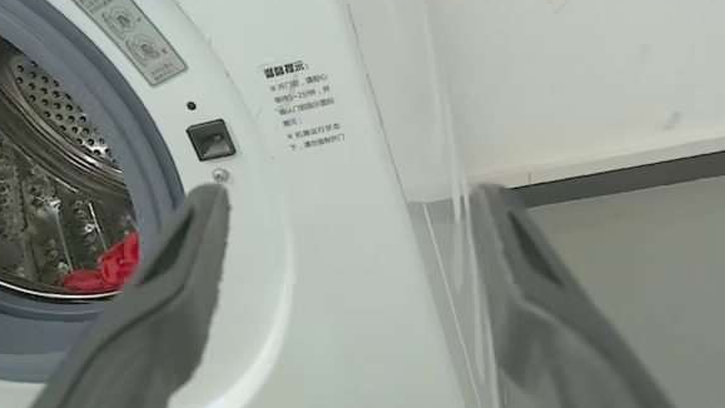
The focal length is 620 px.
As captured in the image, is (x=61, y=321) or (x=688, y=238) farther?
(x=688, y=238)

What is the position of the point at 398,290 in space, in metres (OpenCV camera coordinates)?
(0.020, 0.050, 0.366)

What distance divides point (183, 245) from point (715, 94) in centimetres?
96.4

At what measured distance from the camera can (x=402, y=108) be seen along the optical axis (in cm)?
39.1

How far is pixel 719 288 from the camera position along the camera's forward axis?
0.776 meters

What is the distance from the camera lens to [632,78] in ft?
2.915

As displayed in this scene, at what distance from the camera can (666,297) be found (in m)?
0.791

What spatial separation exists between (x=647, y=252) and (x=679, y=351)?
0.181 metres

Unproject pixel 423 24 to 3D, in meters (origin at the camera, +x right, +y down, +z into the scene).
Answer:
(0.068, -0.205, 0.693)

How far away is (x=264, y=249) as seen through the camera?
1.249 ft

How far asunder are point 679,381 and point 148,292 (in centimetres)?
73.1

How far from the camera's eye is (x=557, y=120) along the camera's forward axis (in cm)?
94.0

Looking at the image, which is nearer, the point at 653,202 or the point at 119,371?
the point at 119,371

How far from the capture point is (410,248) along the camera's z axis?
0.348m

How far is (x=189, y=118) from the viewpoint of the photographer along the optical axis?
1.111ft

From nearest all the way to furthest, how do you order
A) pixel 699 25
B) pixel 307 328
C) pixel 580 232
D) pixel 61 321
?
pixel 307 328 → pixel 61 321 → pixel 699 25 → pixel 580 232

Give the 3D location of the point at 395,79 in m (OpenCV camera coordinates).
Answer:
(0.019, -0.077, 0.378)

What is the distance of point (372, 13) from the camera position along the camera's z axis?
13.36 inches

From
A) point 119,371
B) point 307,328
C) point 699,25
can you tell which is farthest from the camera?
point 699,25

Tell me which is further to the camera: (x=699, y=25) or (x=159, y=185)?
(x=699, y=25)

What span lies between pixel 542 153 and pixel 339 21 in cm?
75.3

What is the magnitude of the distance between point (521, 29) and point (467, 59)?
8.6 cm

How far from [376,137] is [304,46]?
2.28 inches
